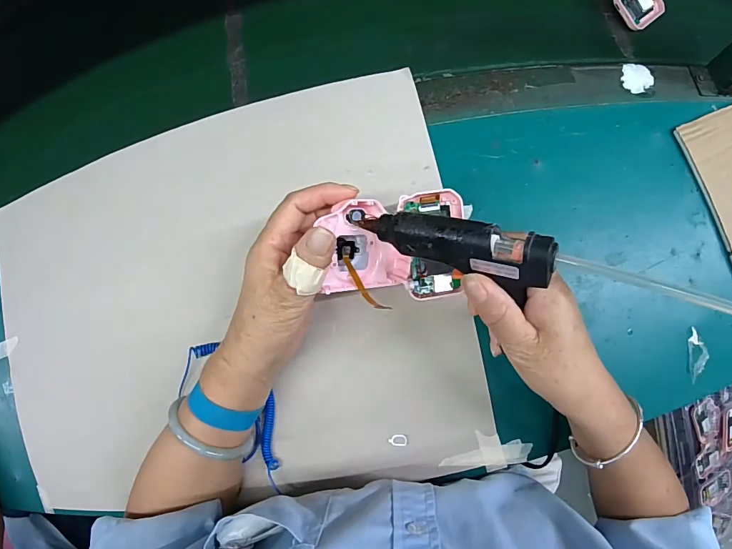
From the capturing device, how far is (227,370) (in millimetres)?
281

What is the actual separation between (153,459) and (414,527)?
7.91 inches

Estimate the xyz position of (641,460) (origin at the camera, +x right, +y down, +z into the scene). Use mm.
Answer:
(202, 137, 257)

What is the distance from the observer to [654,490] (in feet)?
0.832

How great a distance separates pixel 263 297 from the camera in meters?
0.269

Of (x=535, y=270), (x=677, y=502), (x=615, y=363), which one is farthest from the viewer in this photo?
(x=615, y=363)

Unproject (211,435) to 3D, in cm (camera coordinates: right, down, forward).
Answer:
(-11.4, 11.6, 29.0)

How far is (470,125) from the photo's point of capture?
0.370 metres

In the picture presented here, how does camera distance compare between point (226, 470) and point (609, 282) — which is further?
point (609, 282)

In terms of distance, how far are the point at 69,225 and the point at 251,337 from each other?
10.68 inches

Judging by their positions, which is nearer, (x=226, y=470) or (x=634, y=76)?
(x=226, y=470)

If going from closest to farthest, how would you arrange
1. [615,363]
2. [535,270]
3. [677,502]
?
1. [535,270]
2. [677,502]
3. [615,363]

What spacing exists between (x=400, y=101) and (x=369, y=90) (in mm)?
30

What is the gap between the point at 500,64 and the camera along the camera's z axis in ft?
1.250

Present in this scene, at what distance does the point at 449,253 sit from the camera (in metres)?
0.250

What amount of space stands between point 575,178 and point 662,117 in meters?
0.143

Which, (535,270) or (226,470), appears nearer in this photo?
(535,270)

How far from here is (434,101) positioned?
1.224ft

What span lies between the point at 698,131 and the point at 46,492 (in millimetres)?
821

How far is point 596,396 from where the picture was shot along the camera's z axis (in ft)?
0.792

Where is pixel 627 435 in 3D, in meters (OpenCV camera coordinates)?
(0.181, 0.111, 0.250)

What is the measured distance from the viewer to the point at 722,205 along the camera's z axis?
336 millimetres

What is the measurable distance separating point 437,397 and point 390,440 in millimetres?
53
